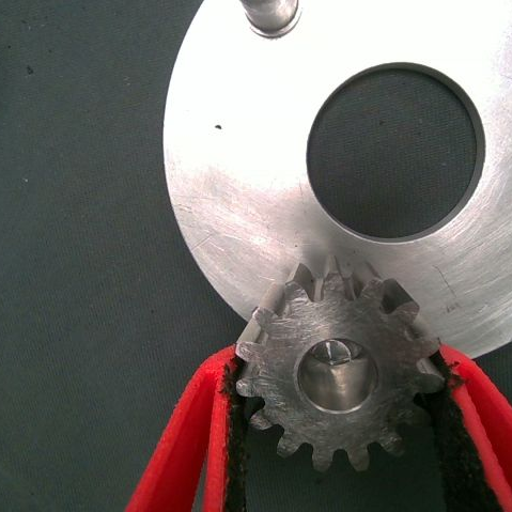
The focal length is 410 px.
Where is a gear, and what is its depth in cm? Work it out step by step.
Pixel: (335, 373)
Edge pixels: (267, 292), (396, 430)
Size in pixels = √((396 − 267)² + (430 − 292)²) = 189 px
True size ≈ 3.8 cm
Distance from the camera = focal length × true size ÷ size in pixels = 410 × 3.8 ÷ 189 = 8.2 cm
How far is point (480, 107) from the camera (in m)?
0.110
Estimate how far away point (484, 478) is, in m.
0.062
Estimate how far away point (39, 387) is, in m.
0.150
